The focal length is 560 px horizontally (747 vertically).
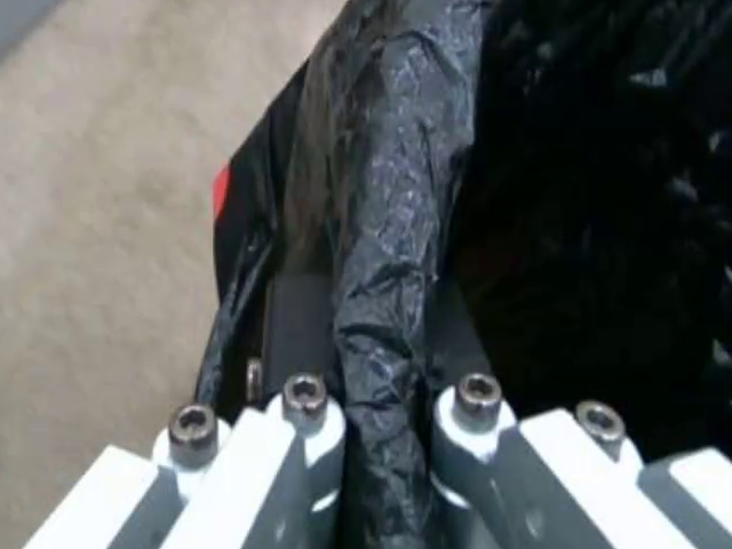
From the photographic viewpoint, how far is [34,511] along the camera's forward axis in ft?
1.184

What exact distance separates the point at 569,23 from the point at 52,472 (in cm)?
38.4

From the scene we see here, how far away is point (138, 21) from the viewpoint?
0.650m

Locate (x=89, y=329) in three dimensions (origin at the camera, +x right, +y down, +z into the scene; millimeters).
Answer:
(-227, 34, 439)

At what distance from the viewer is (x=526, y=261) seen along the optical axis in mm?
234

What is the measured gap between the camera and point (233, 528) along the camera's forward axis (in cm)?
6.8

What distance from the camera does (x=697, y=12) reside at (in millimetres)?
184

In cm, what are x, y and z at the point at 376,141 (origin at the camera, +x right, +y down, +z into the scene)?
(0.2, -2.0, 11.2)

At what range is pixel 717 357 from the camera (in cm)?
23.2

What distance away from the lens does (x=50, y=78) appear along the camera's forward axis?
21.79 inches

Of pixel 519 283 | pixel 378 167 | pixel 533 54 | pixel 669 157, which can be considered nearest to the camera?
pixel 378 167

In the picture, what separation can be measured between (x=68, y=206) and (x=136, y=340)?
127mm

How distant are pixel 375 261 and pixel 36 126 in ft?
1.764

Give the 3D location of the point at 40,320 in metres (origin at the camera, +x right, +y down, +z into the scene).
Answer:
(-0.262, 0.028, 0.426)

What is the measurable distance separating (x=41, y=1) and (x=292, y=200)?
0.582 m

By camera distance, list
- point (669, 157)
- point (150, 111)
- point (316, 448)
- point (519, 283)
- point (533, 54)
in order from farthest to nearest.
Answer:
point (150, 111), point (519, 283), point (669, 157), point (533, 54), point (316, 448)

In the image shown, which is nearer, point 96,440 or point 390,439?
point 390,439

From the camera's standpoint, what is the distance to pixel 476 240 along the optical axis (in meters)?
0.227

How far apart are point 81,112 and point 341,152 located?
0.523 metres

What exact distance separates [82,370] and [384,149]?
0.392m

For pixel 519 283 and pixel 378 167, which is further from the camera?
pixel 519 283

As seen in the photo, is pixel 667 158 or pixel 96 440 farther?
pixel 96 440

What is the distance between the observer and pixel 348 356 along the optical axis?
0.322ft
